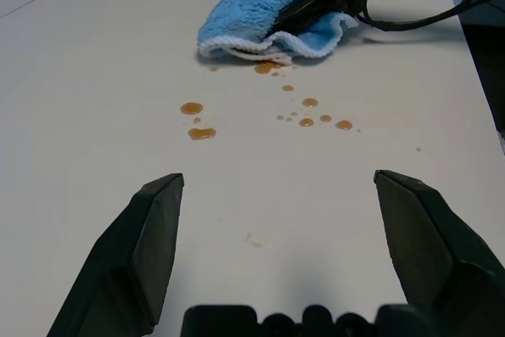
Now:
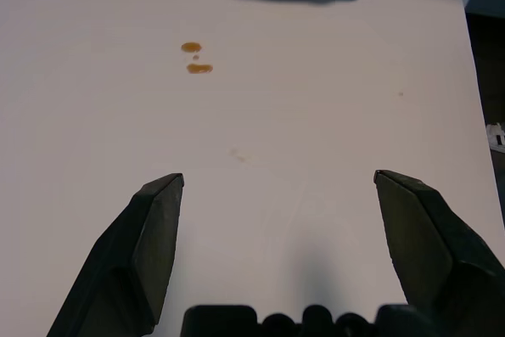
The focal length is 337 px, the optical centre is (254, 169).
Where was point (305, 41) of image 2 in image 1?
[300, 89]
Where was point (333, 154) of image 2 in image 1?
[342, 207]
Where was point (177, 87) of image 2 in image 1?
[181, 152]
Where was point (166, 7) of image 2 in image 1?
[163, 69]
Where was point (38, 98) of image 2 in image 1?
[47, 178]
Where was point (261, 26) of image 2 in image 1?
[257, 79]
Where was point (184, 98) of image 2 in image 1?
[189, 163]
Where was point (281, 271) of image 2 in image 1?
out of view
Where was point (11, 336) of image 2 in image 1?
out of view
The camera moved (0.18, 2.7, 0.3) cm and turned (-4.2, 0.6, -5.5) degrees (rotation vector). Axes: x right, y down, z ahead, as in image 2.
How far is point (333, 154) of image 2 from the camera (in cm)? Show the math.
Match in image 1: (342, 207)
Lens distortion: small
With the camera's turn undone = (342, 207) rotated by (4.2, -0.6, 5.5) degrees = (335, 190)
Parallax in y = 190 - 154 = 36 px
Pixels from centre = 190 - 169 = 21 px
Depth = (focal length * move down - pixels from centre * move ahead) / parallax = (337 * 2.7 - 21 * 0.3) / 36 = (909.9 - 6.3) / 36 = 903.6 / 36 = 25.1 cm
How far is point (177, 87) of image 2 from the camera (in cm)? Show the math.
Match in image 1: (181, 152)
Lens distortion: small
With the camera's turn undone = (181, 152) rotated by (4.2, -0.6, 5.5) degrees = (180, 120)
Parallax in y = 120 - 87 = 33 px
Pixels from centre = 120 - 169 = -49 px
Depth = (focal length * move down - pixels from centre * move ahead) / parallax = (337 * 2.7 - (-49) * 0.3) / 33 = (909.9 - (-14.7)) / 33 = 924.6 / 33 = 28.0 cm
